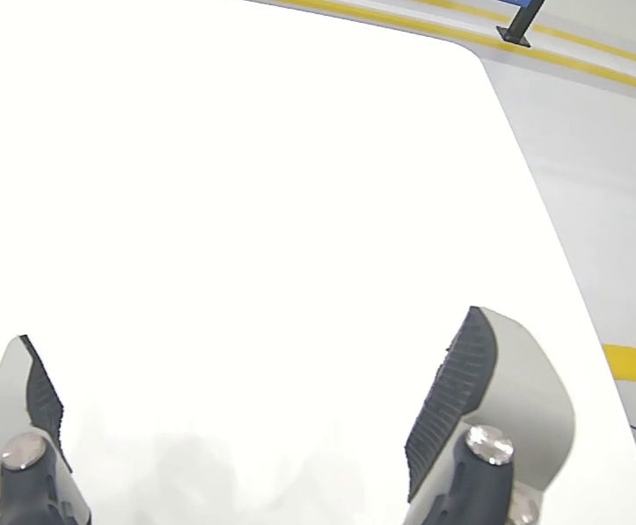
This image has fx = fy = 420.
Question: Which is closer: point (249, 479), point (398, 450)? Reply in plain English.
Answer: Closer: point (249, 479)

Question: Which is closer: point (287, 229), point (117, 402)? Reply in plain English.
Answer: Closer: point (117, 402)

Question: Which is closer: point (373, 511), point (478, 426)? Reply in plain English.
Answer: Closer: point (478, 426)

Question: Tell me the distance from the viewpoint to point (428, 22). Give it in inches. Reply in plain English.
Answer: The depth is 80.2 inches.

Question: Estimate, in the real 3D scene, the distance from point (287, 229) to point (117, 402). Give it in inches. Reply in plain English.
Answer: It's about 5.2 inches.

